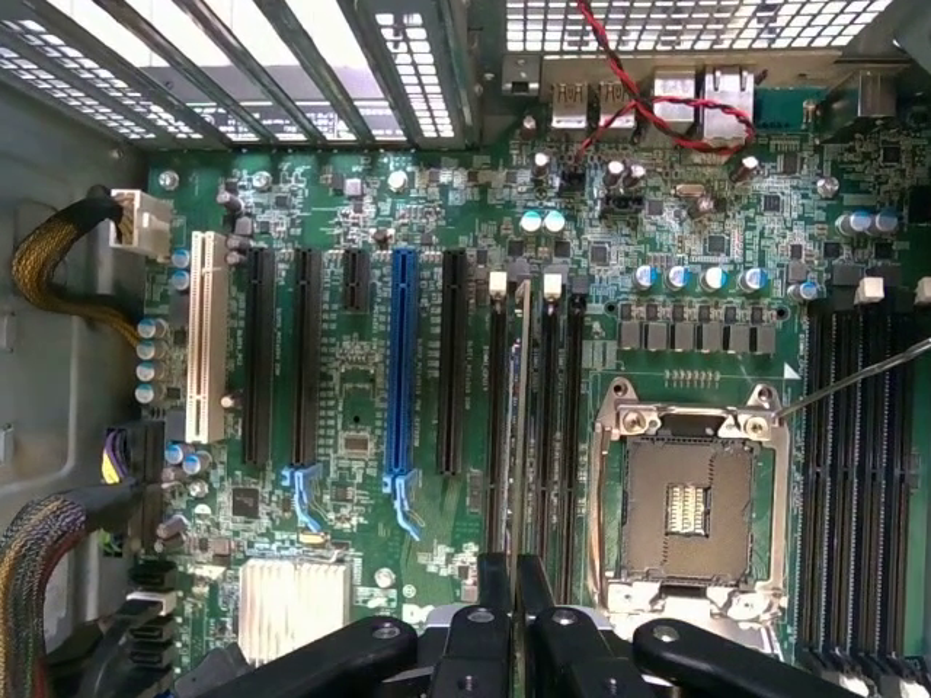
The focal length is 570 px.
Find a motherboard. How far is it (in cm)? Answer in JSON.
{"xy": [351, 420], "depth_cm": 24.1}
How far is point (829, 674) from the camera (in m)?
0.209
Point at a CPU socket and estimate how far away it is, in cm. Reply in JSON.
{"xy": [691, 509], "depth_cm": 22.8}
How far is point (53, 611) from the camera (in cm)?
21.8
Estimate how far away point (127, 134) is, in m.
0.228
